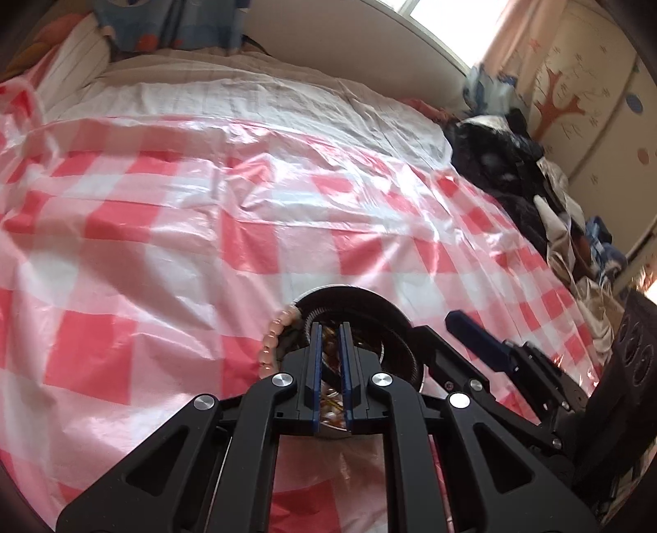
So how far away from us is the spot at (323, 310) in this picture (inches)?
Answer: roughly 6 inches
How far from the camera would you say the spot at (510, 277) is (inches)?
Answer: roughly 14 inches
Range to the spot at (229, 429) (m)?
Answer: roughly 0.06 metres
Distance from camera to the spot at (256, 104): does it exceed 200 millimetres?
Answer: yes
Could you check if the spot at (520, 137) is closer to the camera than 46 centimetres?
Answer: no
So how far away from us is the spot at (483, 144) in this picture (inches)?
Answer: roughly 24 inches
